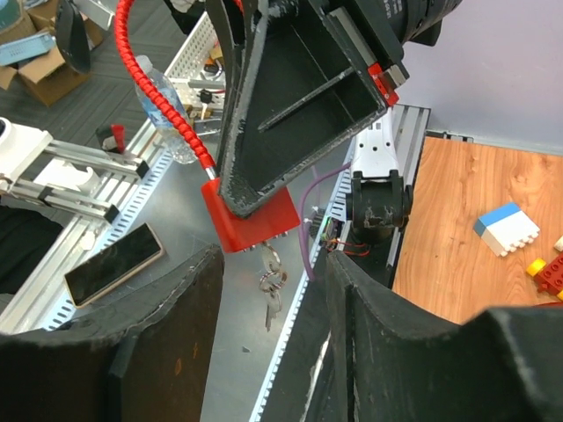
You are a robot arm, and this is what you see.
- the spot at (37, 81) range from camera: 214 centimeters
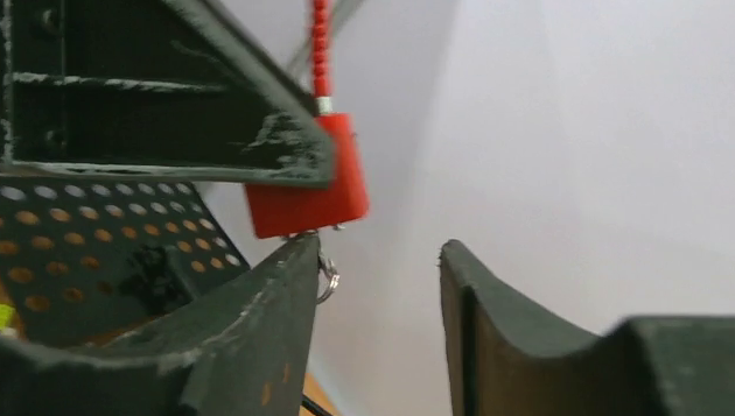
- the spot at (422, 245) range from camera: 86 centimeters
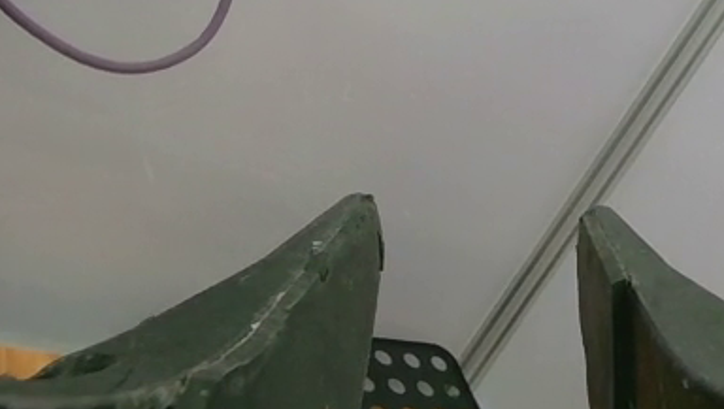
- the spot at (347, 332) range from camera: 12 centimeters
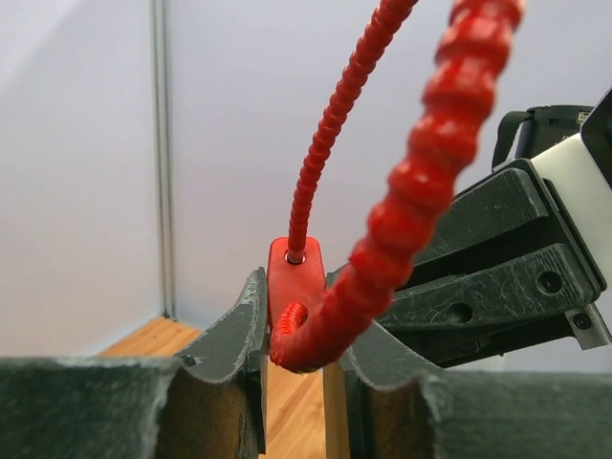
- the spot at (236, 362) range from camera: 7 centimeters
